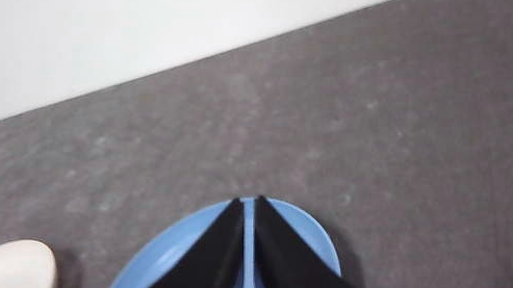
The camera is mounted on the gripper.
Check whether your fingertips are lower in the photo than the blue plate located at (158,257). No.
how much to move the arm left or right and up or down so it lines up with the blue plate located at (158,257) Left 7.8 cm / down 20.9 cm.
